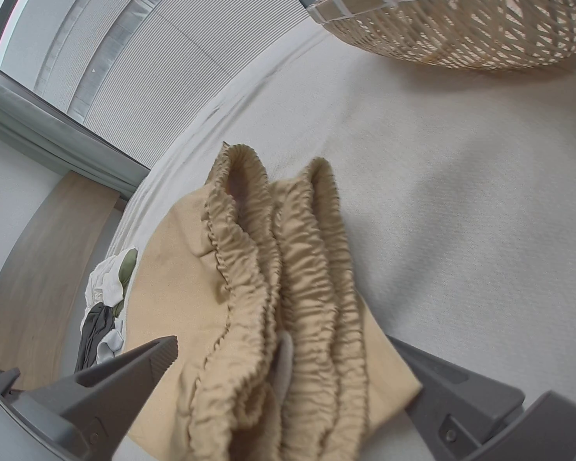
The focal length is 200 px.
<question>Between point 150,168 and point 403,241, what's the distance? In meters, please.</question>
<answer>About 1.462 m</answer>
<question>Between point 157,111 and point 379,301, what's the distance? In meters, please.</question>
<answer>About 1.341 m</answer>
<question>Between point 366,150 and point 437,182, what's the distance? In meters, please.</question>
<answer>About 0.050 m</answer>
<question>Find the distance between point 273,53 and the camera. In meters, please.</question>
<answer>About 0.499 m</answer>
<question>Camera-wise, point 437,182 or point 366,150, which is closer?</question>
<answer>Point 437,182</answer>
